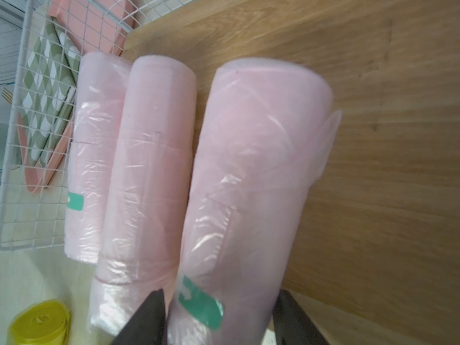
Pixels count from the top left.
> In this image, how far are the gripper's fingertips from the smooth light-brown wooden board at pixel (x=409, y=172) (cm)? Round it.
9 cm
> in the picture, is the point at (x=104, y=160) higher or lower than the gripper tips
higher
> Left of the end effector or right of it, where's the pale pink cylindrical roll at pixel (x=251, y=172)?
right
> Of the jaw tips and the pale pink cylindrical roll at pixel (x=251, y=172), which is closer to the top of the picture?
the pale pink cylindrical roll at pixel (x=251, y=172)
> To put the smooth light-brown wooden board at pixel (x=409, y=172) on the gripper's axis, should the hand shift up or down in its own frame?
up
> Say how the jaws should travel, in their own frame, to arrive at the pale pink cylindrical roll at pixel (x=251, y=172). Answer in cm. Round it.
1 cm to the right, then 5 cm up, then 1 cm forward
